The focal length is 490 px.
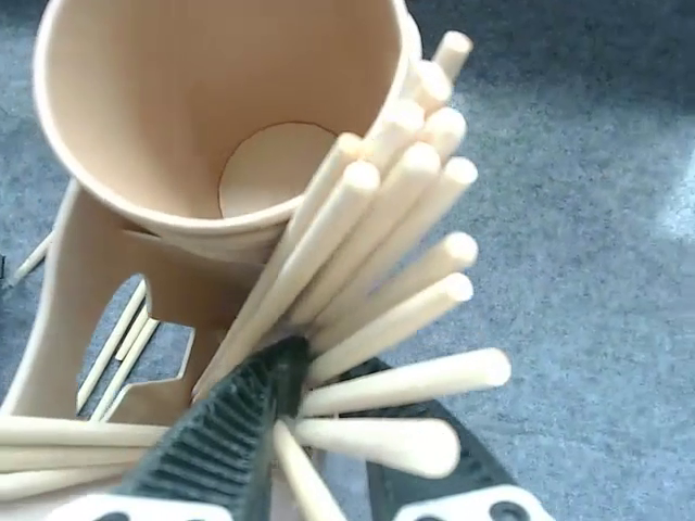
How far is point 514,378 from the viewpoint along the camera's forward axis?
26.2 cm

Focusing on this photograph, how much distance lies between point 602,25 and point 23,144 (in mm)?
330

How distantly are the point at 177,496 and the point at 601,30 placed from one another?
1.064 ft

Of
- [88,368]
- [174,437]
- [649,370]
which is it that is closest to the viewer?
[174,437]

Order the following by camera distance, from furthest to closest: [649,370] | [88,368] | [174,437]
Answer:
[649,370] → [88,368] → [174,437]

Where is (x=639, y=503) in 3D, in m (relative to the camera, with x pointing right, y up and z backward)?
(0.149, -0.129, -0.260)

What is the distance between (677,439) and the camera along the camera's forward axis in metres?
0.266

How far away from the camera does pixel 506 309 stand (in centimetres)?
26.6

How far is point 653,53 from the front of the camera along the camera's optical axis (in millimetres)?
292

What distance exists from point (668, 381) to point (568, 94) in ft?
0.557

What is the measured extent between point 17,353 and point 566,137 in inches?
12.28

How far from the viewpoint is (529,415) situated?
260 millimetres

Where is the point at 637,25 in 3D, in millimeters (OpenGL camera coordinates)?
(167, 141, -294)

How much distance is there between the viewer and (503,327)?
264mm

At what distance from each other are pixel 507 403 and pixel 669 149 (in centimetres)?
17.6

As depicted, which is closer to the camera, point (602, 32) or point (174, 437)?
point (174, 437)

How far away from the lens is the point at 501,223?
0.891ft

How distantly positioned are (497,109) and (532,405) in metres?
0.165

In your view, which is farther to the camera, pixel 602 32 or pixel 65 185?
pixel 602 32

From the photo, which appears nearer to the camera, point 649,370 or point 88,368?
point 88,368

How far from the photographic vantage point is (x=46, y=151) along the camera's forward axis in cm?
25.5

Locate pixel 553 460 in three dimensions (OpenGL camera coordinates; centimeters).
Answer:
(10.2, -10.5, -25.9)

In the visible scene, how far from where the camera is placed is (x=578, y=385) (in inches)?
10.41
